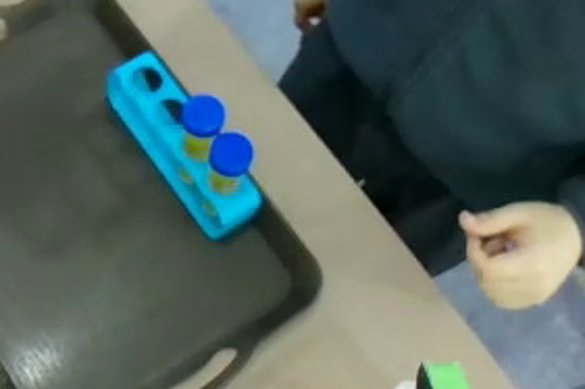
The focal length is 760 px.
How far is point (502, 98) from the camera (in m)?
0.612
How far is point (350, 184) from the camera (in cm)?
70.2
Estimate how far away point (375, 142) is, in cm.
84.2
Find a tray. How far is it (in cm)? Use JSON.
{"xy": [67, 267], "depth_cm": 63.8}
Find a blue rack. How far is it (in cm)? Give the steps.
Pixel: (146, 96)
Endpoints: (122, 65), (241, 223)
Span in the image = √((241 − 122)² + (223 − 65)²) = 198 px
Actual span ≈ 17.4 cm
Depth = focal length × actual span / span in the image = 760 × 17.4 / 198 = 66.8 cm
